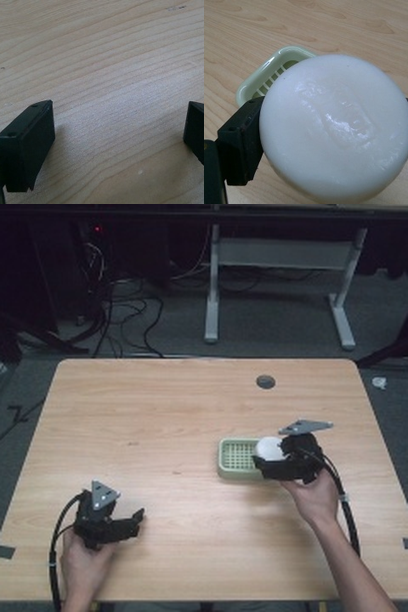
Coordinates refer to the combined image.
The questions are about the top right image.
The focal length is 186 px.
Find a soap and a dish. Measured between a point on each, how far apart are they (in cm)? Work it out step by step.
Soap: at (336, 127), depth ≈ 7.0 cm
Dish: at (264, 80), depth ≈ 17.8 cm
Gap in the image plane ≈ 6.5 cm
Depth gap = 17.8 - 7.0 = 10.8 cm
Straight-line distance = √(gap in the image plane² + depth gap²) = √(6.5² + 10.8²) = 12.6 cm
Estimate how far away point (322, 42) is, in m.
0.233
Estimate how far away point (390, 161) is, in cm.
6.6
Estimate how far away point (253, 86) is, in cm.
17.1
